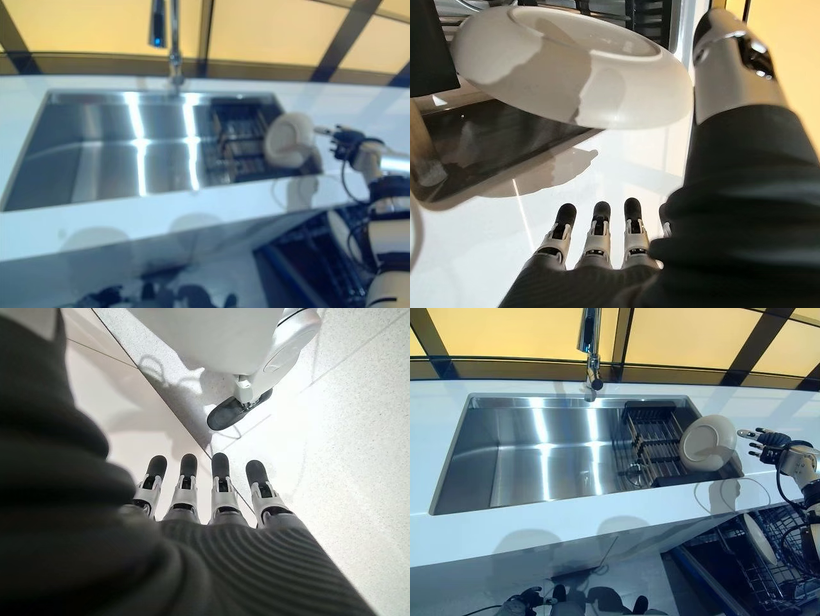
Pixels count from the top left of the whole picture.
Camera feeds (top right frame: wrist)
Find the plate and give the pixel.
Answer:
[569, 76]

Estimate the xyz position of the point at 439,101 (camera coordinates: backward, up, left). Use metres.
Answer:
(-0.134, 0.032, 0.109)

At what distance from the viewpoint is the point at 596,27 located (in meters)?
0.207

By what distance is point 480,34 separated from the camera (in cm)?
13.1

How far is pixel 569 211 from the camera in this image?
5.45 inches

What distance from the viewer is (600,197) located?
0.291 m

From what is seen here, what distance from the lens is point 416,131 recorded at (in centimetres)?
12.0

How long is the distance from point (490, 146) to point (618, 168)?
7.19 inches

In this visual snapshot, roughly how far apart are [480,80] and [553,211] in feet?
0.459

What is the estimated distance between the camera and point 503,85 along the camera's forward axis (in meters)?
0.123

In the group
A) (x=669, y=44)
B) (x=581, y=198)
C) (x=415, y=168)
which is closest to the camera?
(x=415, y=168)

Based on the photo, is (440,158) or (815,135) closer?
(440,158)

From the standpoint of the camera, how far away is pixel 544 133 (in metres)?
0.205

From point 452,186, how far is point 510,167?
4.0 cm

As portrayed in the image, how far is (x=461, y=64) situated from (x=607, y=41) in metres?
0.125

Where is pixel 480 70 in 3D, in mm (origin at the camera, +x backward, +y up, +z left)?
(-126, 48, 78)

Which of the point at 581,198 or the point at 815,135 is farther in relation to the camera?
the point at 815,135

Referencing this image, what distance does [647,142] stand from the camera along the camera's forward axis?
15.04 inches
